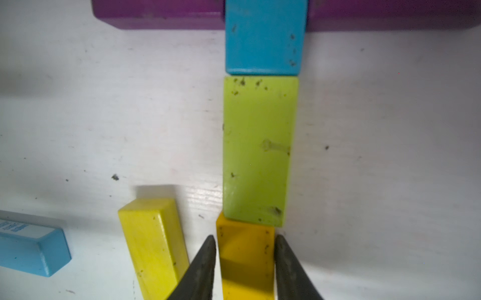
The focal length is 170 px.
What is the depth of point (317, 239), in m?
0.092
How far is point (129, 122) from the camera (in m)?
0.095
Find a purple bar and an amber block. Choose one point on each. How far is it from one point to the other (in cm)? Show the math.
Purple bar: pixel (156, 13), depth ~ 6.9 cm
Amber block: pixel (246, 265), depth ~ 8.6 cm
Gap in the image plane ~ 11.3 cm
Depth gap = 8.6 - 6.9 = 1.7 cm
Distance = sqrt(gap in the image plane**2 + depth gap**2) = sqrt(11.3**2 + 1.7**2) = 11.4 cm
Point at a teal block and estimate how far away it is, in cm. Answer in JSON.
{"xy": [262, 39], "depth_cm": 6.2}
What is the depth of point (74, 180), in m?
0.113
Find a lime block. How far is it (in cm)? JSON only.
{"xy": [258, 150], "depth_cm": 7.1}
